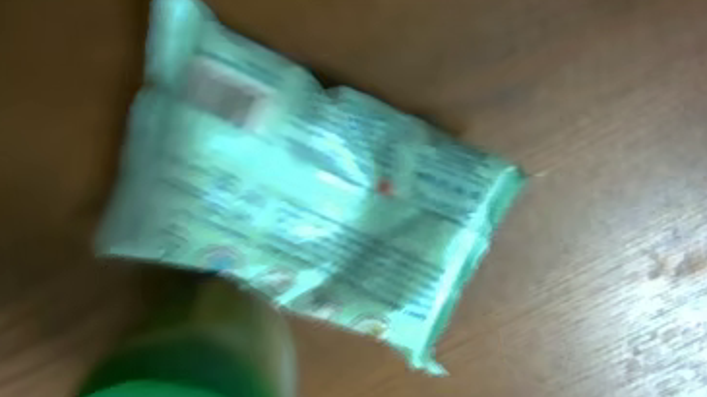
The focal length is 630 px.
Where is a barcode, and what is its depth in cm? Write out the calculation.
Pixel: (223, 93)
Opposite edges: (189, 77), (261, 110)
Apparent size = √((261 − 189)² + (110 − 77)²) = 79 px
Physical size ≈ 2.5 cm
Distance = focal length × physical size / apparent size = 630 × 2.5 / 79 = 19.9 cm
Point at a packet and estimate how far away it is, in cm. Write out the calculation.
Pixel: (297, 190)
Opposite edges: (130, 118), (487, 246)
Apparent size = √((487 − 130)² + (246 − 118)²) = 379 px
Physical size ≈ 12.2 cm
Distance = focal length × physical size / apparent size = 630 × 12.2 / 379 = 20.3 cm
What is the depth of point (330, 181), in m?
0.197
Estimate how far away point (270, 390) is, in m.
0.179
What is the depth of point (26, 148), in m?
0.222
